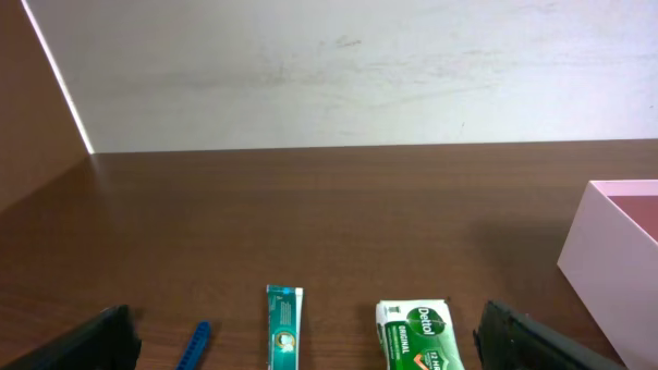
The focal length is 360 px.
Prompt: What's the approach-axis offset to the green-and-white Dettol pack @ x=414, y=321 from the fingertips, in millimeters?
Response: To be level with the green-and-white Dettol pack @ x=414, y=321, the gripper must still advance 124 mm.

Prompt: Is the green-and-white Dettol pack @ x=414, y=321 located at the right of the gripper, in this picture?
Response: yes

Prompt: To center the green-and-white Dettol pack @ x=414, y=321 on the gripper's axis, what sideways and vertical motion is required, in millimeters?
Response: To line the gripper up with the green-and-white Dettol pack @ x=414, y=321 in its own frame, it should move 78 mm to the right and 126 mm down.

